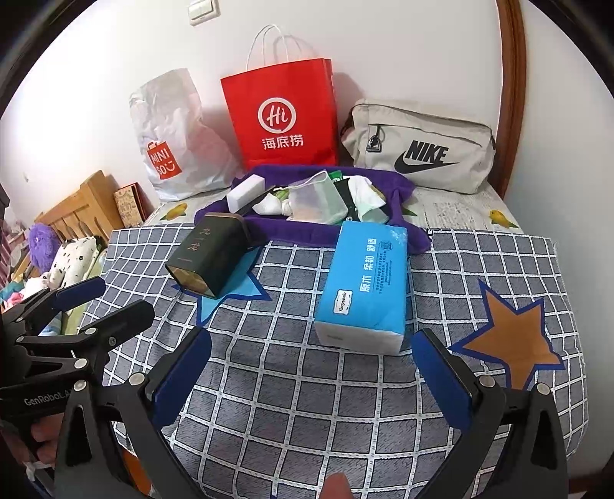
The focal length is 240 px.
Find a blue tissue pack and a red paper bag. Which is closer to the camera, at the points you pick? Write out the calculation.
Blue tissue pack: at (361, 309), depth ≈ 21.7 cm
Red paper bag: at (282, 108), depth ≈ 42.0 cm
Compare the depths: 21.7 < 42.0
Answer: blue tissue pack
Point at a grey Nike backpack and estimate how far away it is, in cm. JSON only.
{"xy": [442, 149], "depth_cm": 39.5}
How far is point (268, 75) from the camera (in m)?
0.367
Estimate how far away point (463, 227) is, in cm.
35.9
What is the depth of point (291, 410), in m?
0.208
